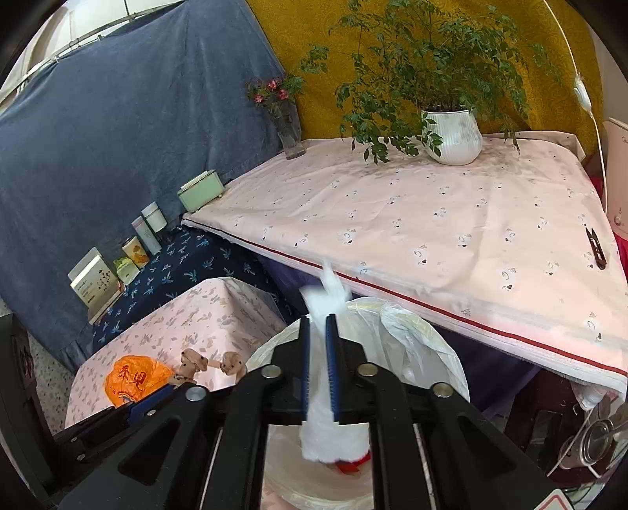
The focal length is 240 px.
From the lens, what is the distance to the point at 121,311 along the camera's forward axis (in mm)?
661

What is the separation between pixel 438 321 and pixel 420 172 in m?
0.40

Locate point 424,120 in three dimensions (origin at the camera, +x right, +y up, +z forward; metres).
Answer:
(0.244, 0.323, 0.439)

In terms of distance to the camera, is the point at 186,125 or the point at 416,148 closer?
the point at 416,148

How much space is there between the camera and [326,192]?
0.59m

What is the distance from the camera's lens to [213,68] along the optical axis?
0.79 meters

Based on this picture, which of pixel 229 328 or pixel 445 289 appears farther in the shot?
pixel 229 328

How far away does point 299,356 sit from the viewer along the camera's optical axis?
9.4cm

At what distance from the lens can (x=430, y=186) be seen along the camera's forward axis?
0.45 metres

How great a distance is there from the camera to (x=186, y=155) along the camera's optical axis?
93.0 centimetres

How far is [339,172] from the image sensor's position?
66.4 cm

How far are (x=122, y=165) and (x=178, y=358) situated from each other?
92.4cm

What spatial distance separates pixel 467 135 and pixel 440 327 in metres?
0.45

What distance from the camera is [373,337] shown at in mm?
324

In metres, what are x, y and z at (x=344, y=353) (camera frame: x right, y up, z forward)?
(0.011, -0.036, 0.092)

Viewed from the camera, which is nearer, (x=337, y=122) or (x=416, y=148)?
(x=416, y=148)

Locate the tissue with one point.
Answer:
[326,392]

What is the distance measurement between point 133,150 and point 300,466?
47.12 inches
